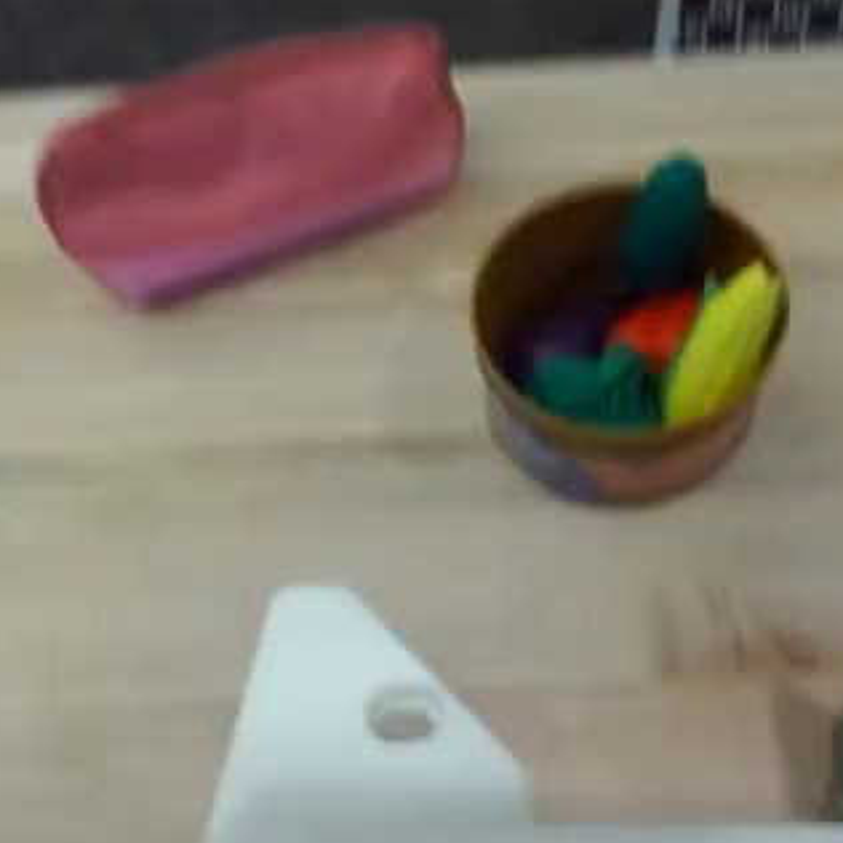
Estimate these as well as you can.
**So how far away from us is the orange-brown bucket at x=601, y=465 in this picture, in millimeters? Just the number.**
433

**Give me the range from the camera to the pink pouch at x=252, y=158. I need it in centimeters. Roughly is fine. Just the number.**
53

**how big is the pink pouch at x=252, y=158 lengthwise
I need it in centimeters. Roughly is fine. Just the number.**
23

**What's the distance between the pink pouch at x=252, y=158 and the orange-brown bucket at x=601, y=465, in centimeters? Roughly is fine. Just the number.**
27

